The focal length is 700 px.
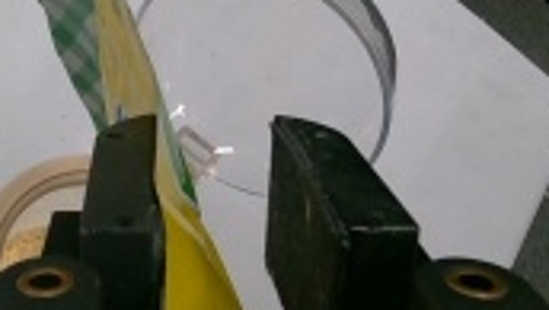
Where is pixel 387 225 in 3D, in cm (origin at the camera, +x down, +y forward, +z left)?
(0.8, 8.1, -1.2)

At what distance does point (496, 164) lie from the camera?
1.440 feet

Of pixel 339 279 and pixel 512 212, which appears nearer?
pixel 339 279

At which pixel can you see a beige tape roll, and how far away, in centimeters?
(20, 215), 21.4 centimeters

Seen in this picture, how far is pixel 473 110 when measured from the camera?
0.448 metres

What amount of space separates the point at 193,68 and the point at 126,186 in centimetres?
12.7

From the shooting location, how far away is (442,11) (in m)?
0.470

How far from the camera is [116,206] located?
8.2cm

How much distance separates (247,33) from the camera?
0.648ft

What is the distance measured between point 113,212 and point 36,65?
0.896ft

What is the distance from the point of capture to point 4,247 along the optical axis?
20.8 centimetres

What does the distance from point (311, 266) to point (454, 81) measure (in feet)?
1.248

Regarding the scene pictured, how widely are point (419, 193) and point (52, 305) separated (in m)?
0.354

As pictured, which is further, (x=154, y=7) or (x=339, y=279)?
(x=154, y=7)

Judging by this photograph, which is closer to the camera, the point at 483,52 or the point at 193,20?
the point at 193,20

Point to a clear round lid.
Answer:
[301,23]

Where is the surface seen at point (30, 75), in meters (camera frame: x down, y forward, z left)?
(-0.040, 0.327, 0.120)

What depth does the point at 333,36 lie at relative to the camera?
0.187m

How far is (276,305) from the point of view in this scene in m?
0.342
